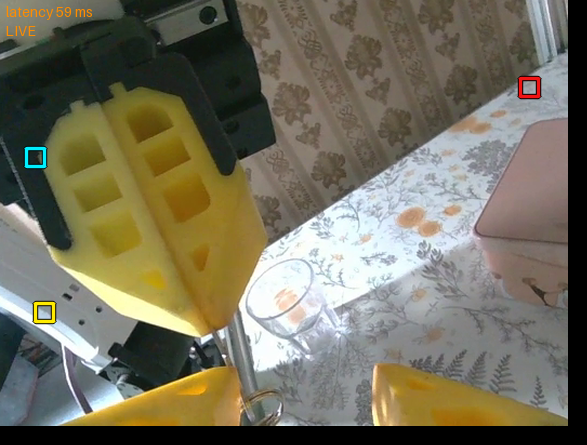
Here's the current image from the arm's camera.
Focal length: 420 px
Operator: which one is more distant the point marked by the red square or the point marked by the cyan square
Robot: The point marked by the red square.
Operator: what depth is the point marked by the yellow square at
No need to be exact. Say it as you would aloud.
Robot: Thirty-seven centimetres.
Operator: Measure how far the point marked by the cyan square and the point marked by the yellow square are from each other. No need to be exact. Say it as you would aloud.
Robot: Thirty-two centimetres.
